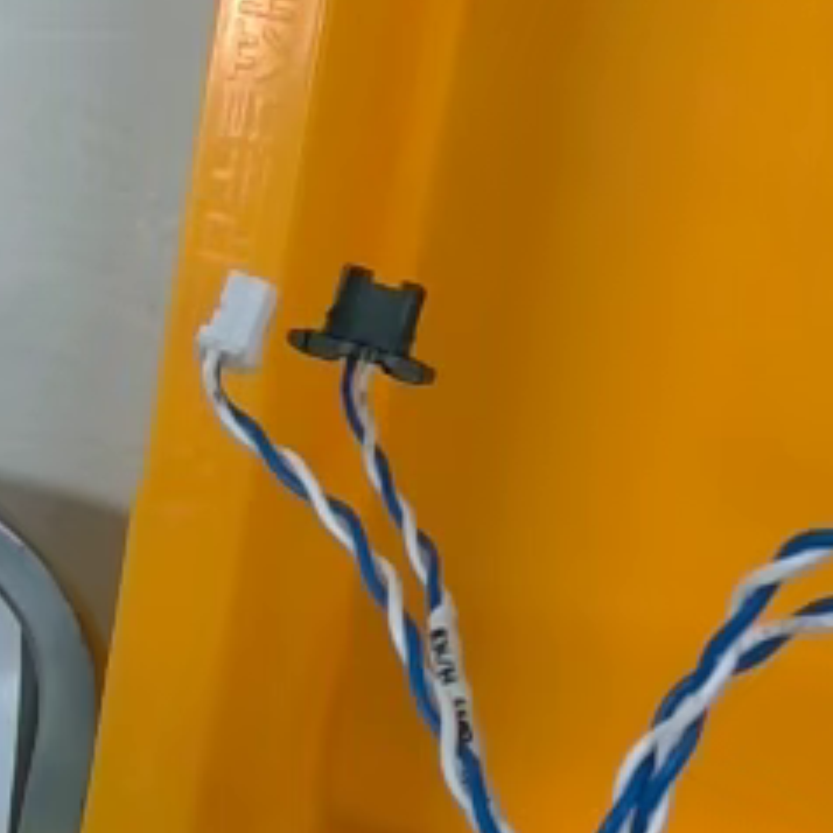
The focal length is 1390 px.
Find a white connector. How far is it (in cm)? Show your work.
Position in the image: (239, 323)
Edge pixels: (225, 360), (252, 277)
Size in the image = sqrt((252 - 225)^2 + (360 - 277)^2) = 87 px
True size ≈ 1.2 cm
Depth = focal length * true size / size in the image = 1390 * 1.2 / 87 = 19.2 cm
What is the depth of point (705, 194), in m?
0.246
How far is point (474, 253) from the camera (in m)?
0.251
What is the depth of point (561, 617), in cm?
26.2
